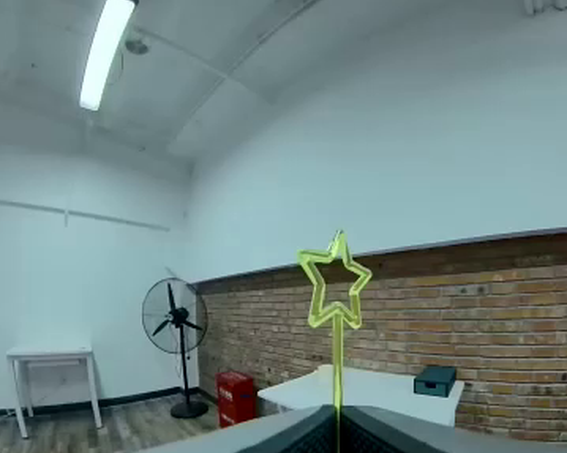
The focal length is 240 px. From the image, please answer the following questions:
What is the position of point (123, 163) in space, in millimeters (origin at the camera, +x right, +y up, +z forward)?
(-2001, 869, 2916)

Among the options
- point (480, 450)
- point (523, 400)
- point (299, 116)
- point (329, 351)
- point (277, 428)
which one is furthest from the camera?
point (299, 116)

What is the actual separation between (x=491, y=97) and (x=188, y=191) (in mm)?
3420

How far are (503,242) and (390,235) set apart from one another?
548 millimetres

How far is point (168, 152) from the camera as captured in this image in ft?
10.79

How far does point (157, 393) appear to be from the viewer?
2.37m

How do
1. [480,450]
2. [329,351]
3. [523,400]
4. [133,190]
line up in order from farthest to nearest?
[133,190]
[329,351]
[523,400]
[480,450]

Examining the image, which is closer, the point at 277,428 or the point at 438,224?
the point at 277,428

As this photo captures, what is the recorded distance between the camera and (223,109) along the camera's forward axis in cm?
257.8

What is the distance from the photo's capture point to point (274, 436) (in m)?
0.06

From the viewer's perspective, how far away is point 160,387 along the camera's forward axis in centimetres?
241.7

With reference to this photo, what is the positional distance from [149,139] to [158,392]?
3137mm

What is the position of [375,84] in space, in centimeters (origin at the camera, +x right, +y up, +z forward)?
(54.9, 96.4, 146.3)

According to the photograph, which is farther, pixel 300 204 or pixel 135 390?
pixel 135 390

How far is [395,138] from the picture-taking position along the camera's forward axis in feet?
4.10

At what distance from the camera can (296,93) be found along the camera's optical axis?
6.831ft

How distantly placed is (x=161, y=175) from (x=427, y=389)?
141.95 inches

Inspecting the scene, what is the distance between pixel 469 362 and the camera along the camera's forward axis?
29.90 inches

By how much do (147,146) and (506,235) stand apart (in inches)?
148.40

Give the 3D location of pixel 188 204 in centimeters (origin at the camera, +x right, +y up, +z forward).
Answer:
(-130.1, 33.3, 336.1)

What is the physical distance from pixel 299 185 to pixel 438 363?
4.694 ft

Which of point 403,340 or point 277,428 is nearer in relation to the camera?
point 277,428

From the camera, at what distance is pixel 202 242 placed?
2.75 metres
